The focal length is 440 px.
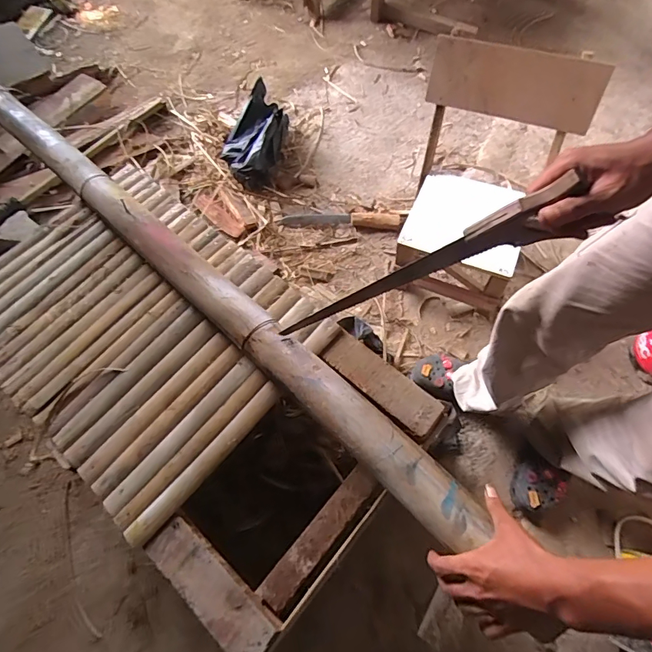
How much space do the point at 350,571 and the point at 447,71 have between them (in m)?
1.15

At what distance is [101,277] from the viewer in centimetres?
77.3

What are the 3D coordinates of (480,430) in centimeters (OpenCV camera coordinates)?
(37.9, 24.8, 109.5)

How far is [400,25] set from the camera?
1735 millimetres

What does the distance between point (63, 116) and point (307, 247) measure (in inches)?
40.34

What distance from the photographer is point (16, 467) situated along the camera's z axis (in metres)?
1.12

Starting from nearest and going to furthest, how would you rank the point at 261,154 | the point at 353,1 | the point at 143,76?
the point at 261,154 → the point at 143,76 → the point at 353,1

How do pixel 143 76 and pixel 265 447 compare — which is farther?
pixel 143 76

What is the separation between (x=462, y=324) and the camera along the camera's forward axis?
121.7 centimetres

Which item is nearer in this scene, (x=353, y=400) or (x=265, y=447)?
(x=353, y=400)

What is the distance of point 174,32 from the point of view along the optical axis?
5.899ft

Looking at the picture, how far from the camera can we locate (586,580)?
0.40m

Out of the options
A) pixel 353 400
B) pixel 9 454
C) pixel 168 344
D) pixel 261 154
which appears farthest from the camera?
pixel 261 154

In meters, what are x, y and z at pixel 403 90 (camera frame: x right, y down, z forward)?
(0.304, -0.930, 1.611)

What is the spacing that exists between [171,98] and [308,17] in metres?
0.72

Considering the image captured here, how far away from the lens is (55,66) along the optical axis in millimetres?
1716

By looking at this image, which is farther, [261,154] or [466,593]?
[261,154]

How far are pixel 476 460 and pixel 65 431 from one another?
856mm

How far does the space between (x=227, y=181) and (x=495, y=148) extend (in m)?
0.94

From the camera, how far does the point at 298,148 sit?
4.889 ft

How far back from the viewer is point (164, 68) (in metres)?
1.72

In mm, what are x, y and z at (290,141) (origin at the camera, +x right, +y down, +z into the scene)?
(-127, -664, 1490)

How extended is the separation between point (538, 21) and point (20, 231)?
2.13m
